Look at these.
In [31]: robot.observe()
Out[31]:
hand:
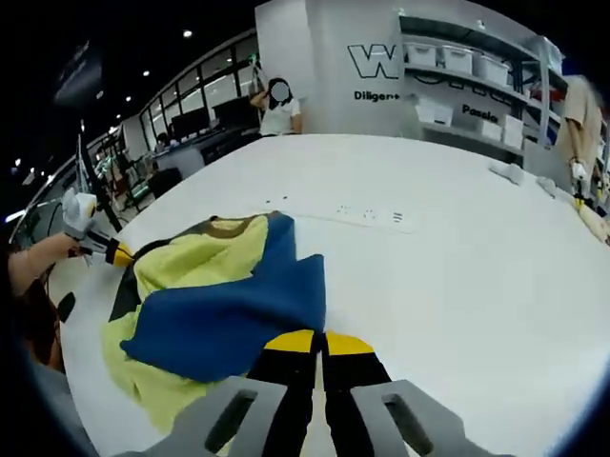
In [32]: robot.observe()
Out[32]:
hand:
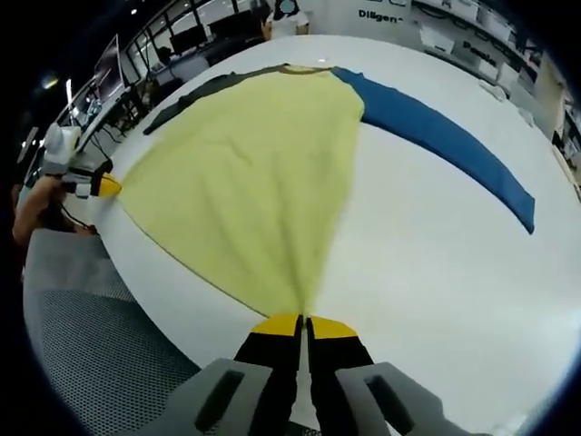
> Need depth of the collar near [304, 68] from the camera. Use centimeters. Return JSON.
{"estimate_cm": 29.5}
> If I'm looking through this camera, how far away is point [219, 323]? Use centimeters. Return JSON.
{"estimate_cm": 12.3}
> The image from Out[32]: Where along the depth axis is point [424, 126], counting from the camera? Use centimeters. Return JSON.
{"estimate_cm": 18.8}
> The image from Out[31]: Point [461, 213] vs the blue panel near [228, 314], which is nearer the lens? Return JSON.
{"estimate": "blue panel near [228, 314]"}
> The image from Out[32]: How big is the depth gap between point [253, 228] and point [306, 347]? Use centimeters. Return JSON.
{"estimate_cm": 3.9}
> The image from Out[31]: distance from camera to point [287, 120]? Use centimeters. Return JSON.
{"estimate_cm": 171.4}
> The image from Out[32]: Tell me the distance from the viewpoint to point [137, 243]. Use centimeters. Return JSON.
{"estimate_cm": 16.5}
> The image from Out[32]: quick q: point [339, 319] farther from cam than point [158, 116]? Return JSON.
{"estimate": false}
